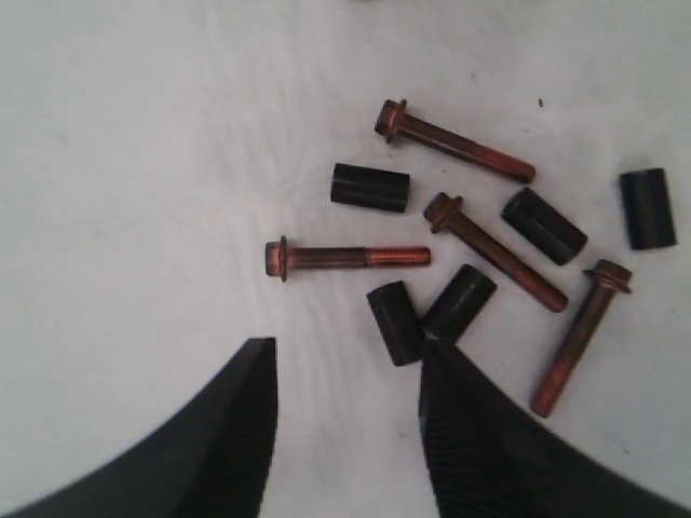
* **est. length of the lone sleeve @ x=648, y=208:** 36 mm
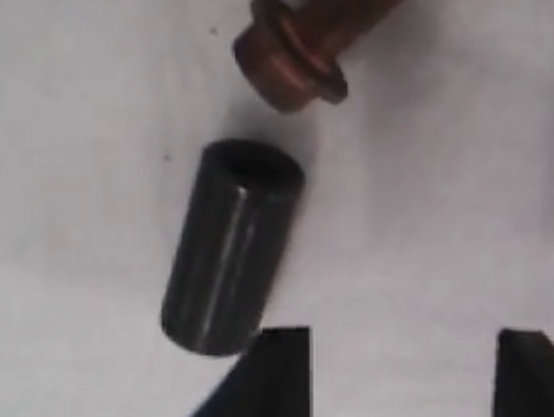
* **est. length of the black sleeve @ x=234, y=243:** 39 mm
